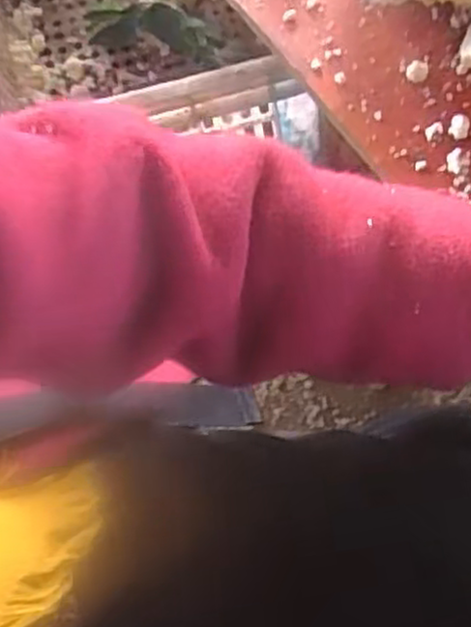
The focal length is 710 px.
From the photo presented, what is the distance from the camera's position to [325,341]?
287 mm

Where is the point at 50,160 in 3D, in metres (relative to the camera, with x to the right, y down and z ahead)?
(-0.059, -0.050, 0.261)

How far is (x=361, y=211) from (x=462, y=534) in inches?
6.39

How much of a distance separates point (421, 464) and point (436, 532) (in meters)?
0.03

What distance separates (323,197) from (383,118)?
18.5 cm

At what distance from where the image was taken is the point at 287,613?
13.08 inches

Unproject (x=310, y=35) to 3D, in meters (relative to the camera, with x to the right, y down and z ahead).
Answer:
(0.051, -0.174, 0.463)

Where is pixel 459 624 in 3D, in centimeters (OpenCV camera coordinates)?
(10.6, 14.8, 31.3)

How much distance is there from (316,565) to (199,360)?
11.9cm

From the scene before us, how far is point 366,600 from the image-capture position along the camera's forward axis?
328 mm

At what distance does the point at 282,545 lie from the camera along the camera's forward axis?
33.8 cm

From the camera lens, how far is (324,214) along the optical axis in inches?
10.62

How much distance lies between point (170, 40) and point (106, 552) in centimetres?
73.4

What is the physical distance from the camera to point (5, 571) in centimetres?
18.8

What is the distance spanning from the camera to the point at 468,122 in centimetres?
42.0

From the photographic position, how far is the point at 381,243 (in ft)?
0.88

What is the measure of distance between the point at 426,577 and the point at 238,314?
161mm

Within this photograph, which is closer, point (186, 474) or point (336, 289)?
point (336, 289)

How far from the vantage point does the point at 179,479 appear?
0.34m
